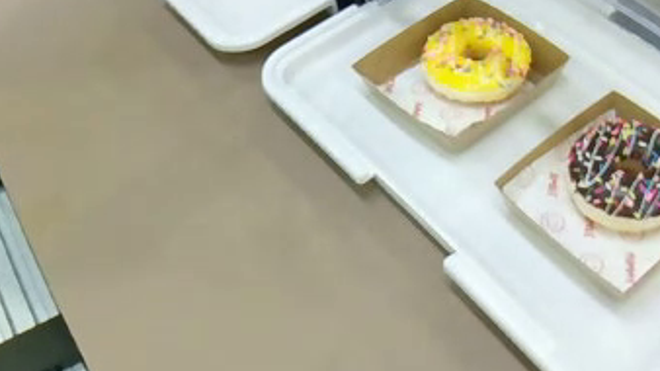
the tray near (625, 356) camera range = 0.438 meters
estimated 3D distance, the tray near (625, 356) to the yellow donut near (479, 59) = 0.292 meters
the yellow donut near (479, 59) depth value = 0.598 meters
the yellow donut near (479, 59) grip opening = 0.092 meters
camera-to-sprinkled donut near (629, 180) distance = 0.473 meters
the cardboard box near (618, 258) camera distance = 0.477 meters
